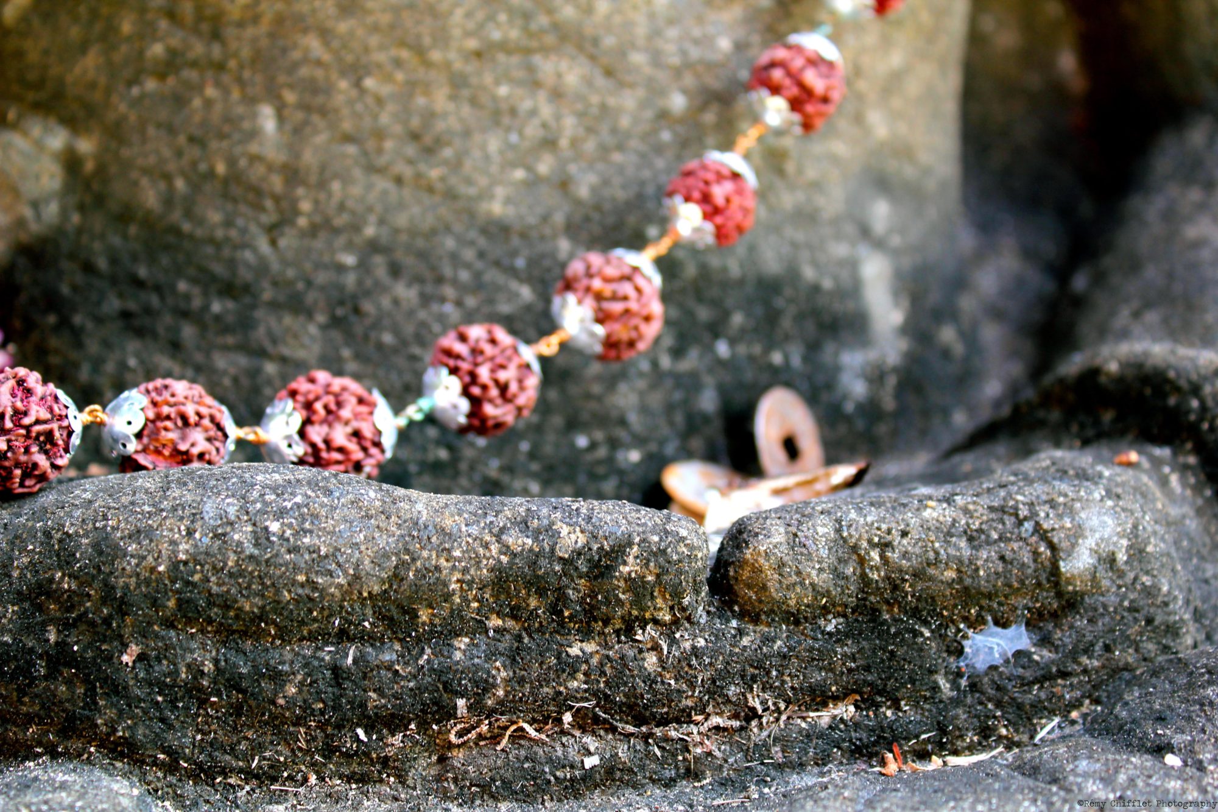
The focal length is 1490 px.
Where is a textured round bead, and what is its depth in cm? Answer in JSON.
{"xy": [179, 428], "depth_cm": 28.5}
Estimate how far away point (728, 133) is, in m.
0.36
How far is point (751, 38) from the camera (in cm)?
35.7
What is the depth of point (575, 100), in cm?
33.9
